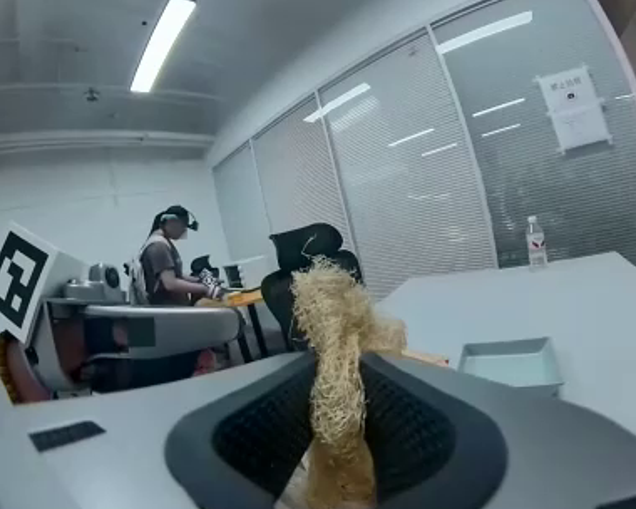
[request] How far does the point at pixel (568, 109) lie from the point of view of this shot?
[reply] 0.89 m.
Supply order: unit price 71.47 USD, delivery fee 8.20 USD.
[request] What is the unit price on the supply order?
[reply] The unit price is 71.47 USD.
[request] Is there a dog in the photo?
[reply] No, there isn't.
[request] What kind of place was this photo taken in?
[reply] It was taken in an office-like room with white tables and glass partitions.
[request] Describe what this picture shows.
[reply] A dark gripper holds a bundle of straw-coloured fibres over a pale table, while a person in a cap works at another table in the background.
